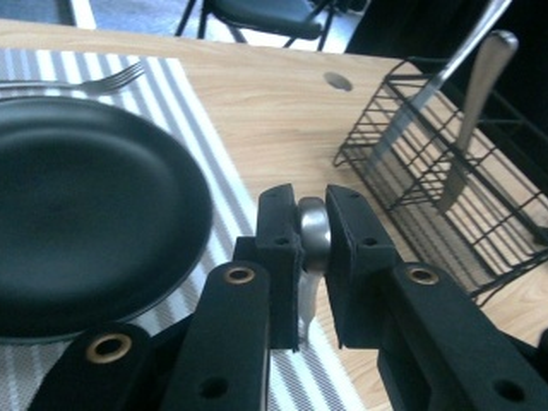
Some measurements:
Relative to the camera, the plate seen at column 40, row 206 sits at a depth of eleven inches.
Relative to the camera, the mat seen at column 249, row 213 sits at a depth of fourteen inches.
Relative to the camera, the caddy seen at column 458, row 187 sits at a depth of thirteen inches.
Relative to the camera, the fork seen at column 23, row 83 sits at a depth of fourteen inches.
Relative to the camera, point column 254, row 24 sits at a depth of forty-two inches.
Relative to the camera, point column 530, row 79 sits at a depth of forty-nine inches.
